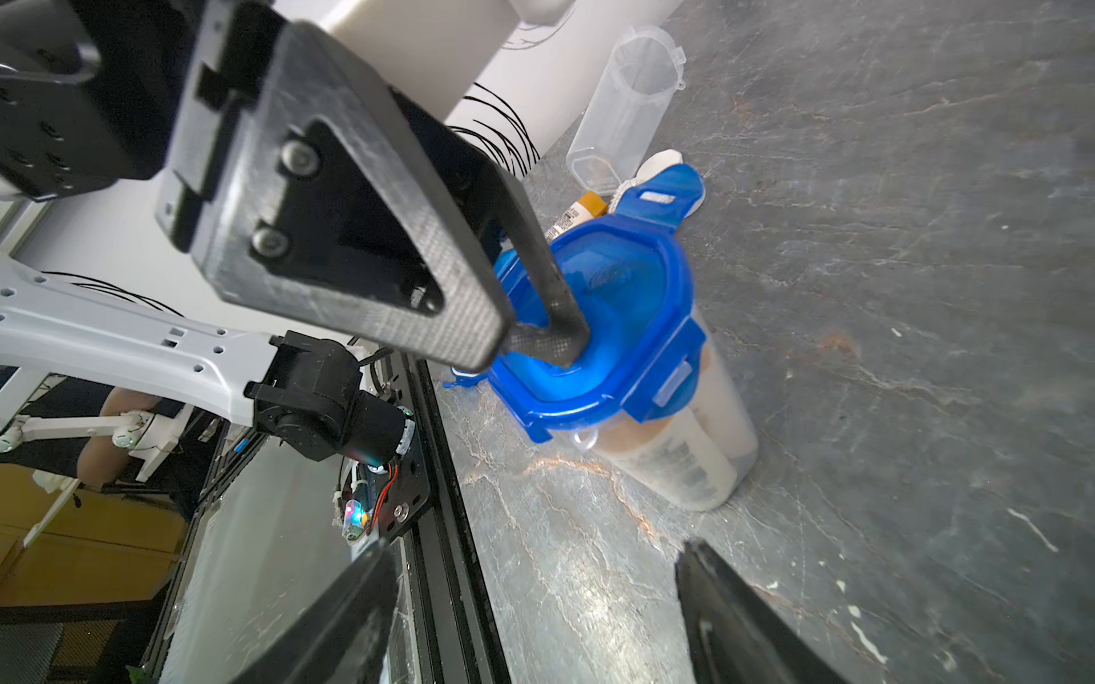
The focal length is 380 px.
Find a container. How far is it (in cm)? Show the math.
Pixel: (640, 79)
Edges: (594, 92), (656, 127)
Apparent span = √((656 − 594)² + (127 − 92)²) = 71 px
Real span ≈ 7.6 cm
Depth = focal length × real span ÷ apparent span = 380 × 7.6 ÷ 71 = 40.7 cm
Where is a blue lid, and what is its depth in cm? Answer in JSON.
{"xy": [621, 260], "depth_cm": 14.2}
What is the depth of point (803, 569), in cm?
18.0
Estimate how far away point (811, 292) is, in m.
0.24
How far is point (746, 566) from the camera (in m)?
0.19
